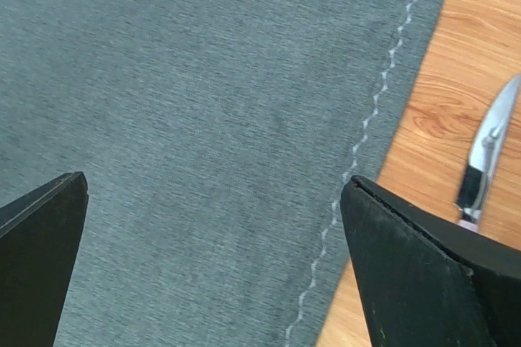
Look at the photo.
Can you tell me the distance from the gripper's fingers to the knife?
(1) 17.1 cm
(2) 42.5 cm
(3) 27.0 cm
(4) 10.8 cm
3
